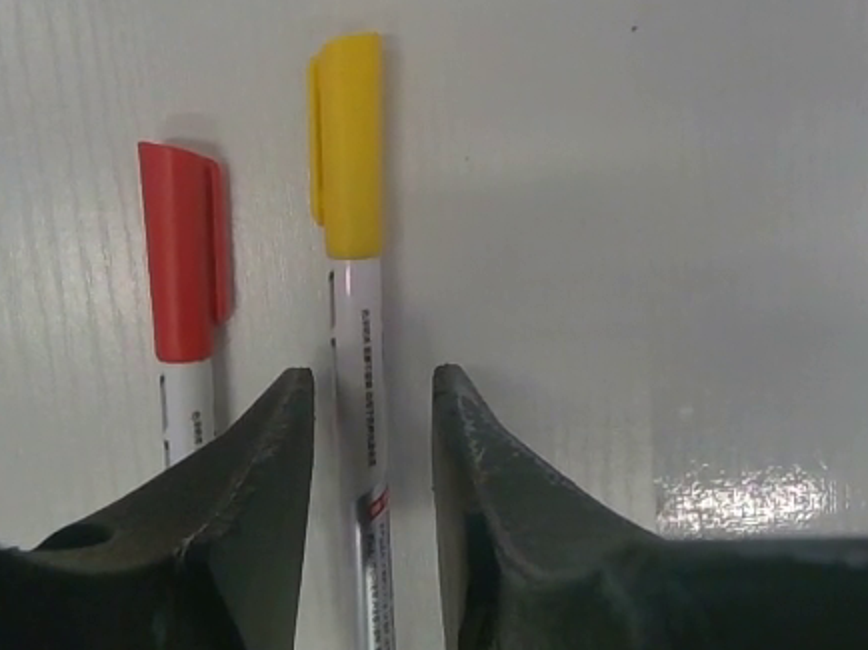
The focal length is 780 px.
Which side of the image would the yellow cap at 347,73 move toward on its way to the red cap at 181,183, the left or the right? Left.
The red cap at 181,183 stays where it is. Does the yellow cap at 347,73 need to move up or down in the image to get there? Down.
Looking at this image, if the gripper moves 8 cm forward, will the fingertips travel beyond the yellow cap at 347,73? Yes or no? Yes.
